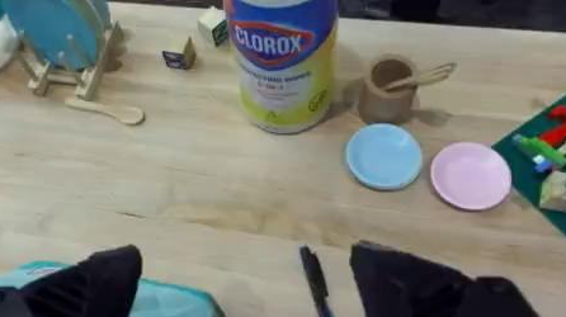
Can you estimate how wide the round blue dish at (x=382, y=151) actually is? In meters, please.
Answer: approx. 0.078m
